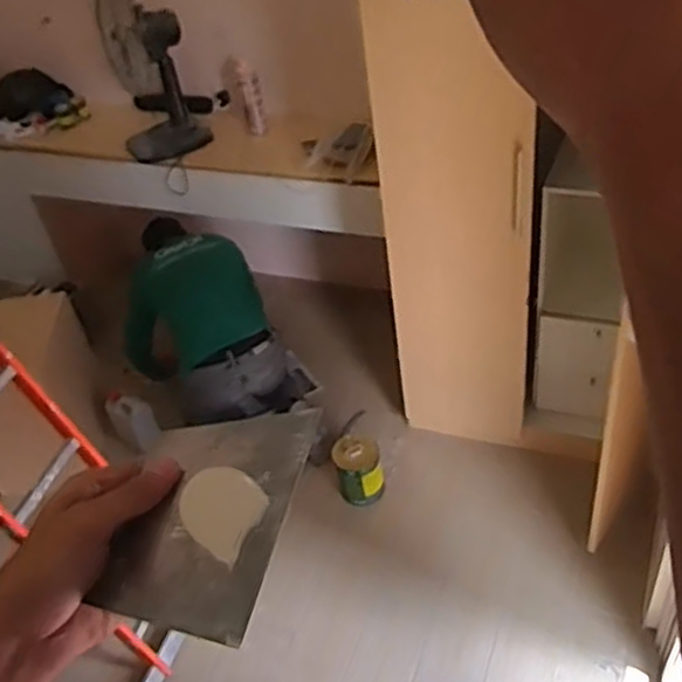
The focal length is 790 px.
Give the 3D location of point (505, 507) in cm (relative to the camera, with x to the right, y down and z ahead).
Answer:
(52.2, 52.6, 244.3)

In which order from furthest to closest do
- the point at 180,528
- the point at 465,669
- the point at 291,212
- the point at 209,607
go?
the point at 291,212
the point at 465,669
the point at 180,528
the point at 209,607

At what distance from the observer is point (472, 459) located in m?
2.65

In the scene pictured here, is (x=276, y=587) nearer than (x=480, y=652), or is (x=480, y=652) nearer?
(x=480, y=652)

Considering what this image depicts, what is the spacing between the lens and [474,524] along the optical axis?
2445 mm

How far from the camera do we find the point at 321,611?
2429 mm

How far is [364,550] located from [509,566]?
49.4 cm

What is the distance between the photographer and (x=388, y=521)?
8.373 feet

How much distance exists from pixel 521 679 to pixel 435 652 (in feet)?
0.80

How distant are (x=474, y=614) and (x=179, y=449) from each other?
1.98 metres

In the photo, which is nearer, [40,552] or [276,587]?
[40,552]

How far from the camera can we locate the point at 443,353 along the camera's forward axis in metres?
2.60

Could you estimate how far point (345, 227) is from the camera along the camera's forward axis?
292.8 cm

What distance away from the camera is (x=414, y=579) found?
2408 mm

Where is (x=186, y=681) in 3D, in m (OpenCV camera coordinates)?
(-0.439, 0.968, 2.202)

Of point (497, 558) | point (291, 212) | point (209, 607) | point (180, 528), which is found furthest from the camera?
point (291, 212)

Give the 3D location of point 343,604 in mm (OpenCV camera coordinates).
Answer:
(7, 828, 2430)

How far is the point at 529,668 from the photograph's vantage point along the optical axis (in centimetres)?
204.0

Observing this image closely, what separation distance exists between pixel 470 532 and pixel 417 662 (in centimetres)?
46.6

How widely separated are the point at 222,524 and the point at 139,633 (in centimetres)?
198.6

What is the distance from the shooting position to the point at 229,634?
1.160ft

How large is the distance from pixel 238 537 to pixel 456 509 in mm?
2200

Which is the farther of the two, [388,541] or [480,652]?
[388,541]
